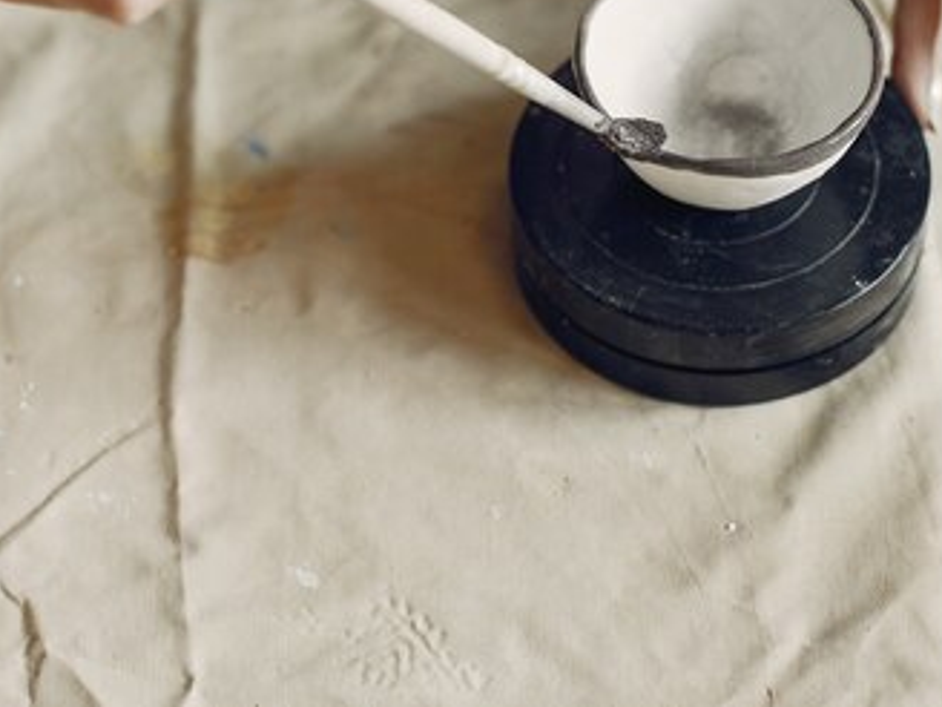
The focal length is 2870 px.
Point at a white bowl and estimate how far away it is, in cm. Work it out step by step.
Pixel: (733, 70)
Edge pixels: (578, 33), (877, 104)
Apparent span = sqrt((877 - 578)**2 + (104 - 33)**2) = 307 px
True span ~ 9.2 cm
Distance = focal length * true span / apparent span = 2870 * 9.2 / 307 = 86.0 cm
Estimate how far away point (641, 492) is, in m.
0.804
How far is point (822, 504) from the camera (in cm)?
80.0
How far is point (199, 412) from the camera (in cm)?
82.2
